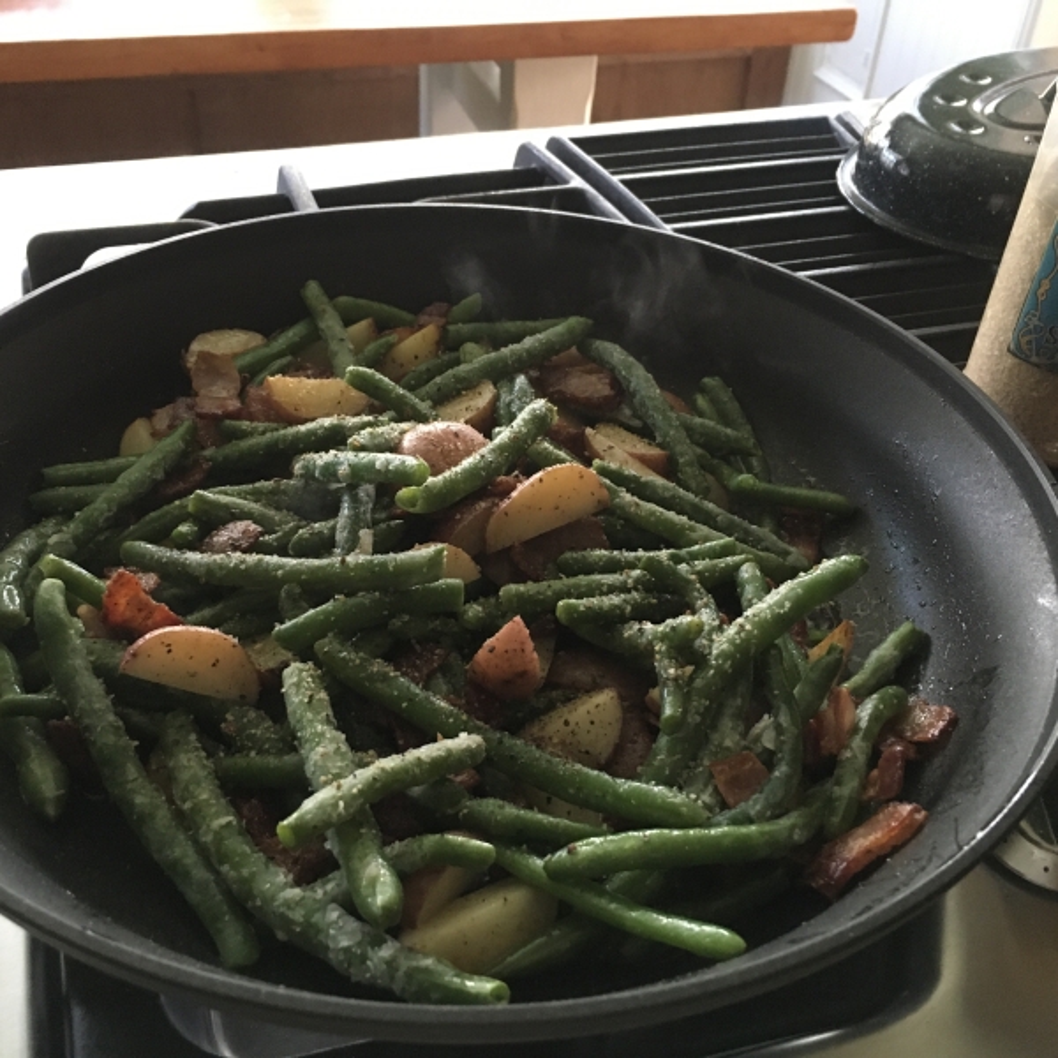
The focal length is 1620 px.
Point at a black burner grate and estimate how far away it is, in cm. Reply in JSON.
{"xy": [785, 217], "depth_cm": 67.0}
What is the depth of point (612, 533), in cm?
50.8
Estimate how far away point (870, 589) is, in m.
0.517
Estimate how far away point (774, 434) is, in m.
0.572
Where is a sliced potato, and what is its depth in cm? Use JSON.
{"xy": [485, 926], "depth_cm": 40.0}
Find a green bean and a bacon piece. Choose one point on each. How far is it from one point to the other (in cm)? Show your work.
Green bean: pixel (506, 746), depth ~ 43.1 cm
Bacon piece: pixel (863, 847), depth ~ 40.7 cm
Gap across the image ~ 9.2 cm
Depth gap = 43.1 - 40.7 = 2.4 cm
Straight-line distance = sqrt(gap across the image**2 + depth gap**2) = sqrt(9.2**2 + 2.4**2) = 9.5 cm
